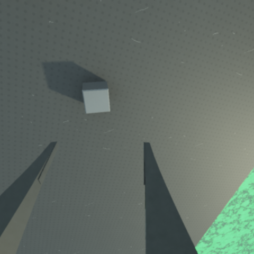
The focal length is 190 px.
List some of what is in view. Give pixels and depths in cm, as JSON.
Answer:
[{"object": "block", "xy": [95, 97], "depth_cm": 25.8}]

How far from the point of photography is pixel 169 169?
0.40 metres

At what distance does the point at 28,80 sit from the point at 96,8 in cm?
12.8

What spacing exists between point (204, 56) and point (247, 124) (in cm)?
17.8

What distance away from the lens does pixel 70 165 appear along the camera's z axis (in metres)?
0.35

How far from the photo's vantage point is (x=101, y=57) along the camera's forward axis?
0.27 metres

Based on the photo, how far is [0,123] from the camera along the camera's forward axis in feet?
0.96

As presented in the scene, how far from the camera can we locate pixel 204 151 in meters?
0.39

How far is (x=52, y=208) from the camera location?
39.9 centimetres

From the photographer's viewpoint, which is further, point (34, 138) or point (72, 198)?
point (72, 198)

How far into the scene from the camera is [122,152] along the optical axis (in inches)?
13.96

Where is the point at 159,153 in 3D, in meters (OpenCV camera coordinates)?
(0.063, 0.052, 0.370)

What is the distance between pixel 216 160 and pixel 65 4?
38.2cm

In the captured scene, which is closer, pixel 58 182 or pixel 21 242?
pixel 58 182

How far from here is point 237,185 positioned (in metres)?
0.47

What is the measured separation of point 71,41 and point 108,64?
0.05 meters

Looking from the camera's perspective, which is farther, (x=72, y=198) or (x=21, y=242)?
(x=21, y=242)

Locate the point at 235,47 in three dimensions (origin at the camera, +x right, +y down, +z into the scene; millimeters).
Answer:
(166, -121, 285)
